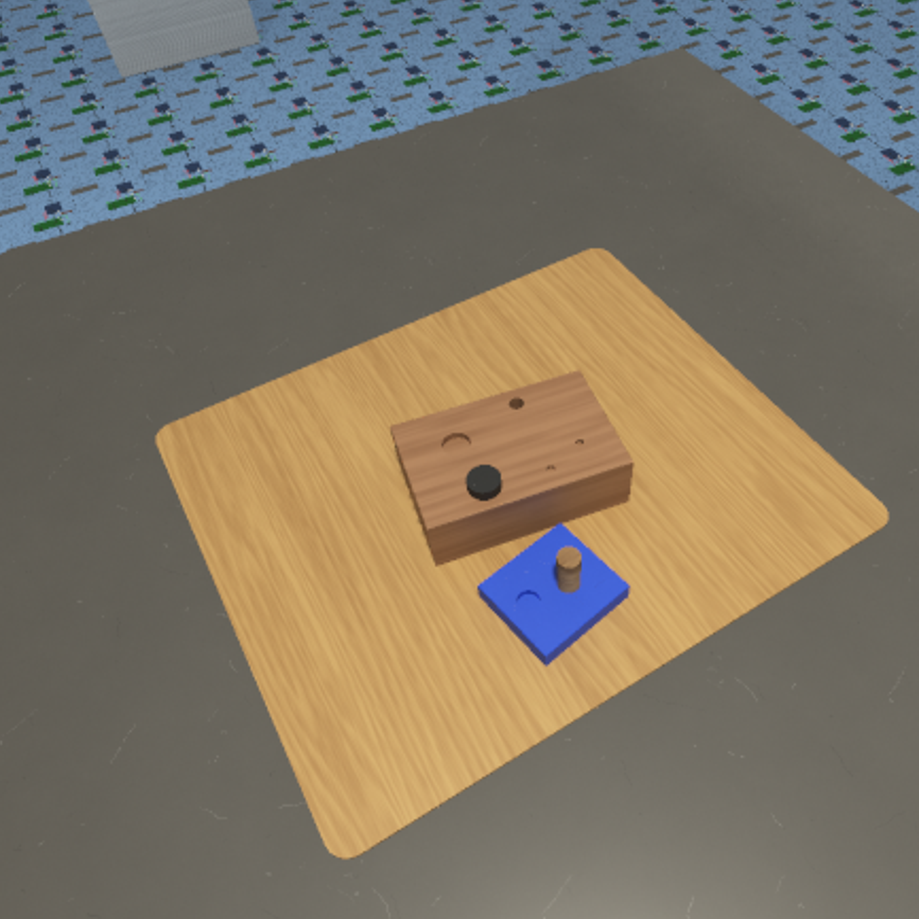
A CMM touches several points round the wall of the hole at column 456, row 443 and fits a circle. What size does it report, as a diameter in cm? 1.8
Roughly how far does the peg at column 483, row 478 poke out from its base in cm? 0.8
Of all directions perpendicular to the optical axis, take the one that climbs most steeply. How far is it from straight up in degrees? 51
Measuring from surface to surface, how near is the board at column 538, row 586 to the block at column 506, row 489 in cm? 0.7
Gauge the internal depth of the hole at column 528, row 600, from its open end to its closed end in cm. 0.4
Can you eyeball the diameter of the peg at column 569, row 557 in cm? 1.4
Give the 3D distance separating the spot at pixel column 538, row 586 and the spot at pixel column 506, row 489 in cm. 6.1
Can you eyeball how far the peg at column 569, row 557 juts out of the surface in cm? 2.9
